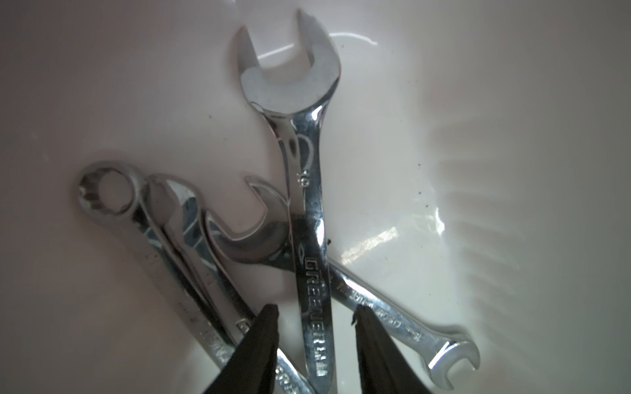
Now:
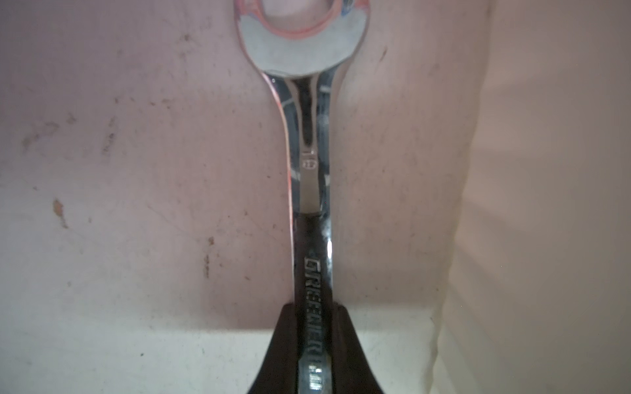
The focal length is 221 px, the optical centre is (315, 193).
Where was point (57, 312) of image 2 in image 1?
out of view
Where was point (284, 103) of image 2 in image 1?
moved
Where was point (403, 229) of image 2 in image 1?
[161, 356]
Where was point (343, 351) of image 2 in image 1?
on the gripper
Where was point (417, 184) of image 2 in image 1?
[149, 324]
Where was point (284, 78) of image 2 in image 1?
moved
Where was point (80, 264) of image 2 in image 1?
out of view
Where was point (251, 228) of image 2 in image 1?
out of view
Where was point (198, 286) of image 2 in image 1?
out of view
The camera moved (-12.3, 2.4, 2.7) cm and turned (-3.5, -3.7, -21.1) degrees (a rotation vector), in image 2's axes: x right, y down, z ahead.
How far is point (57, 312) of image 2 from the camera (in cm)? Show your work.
Same point in image 1: out of view, so can't triangulate
Depth by eye ≈ 9.5 cm
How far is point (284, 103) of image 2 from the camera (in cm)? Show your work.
Same point in image 1: it moved, so can't triangulate
Depth by eye ≈ 7.0 cm
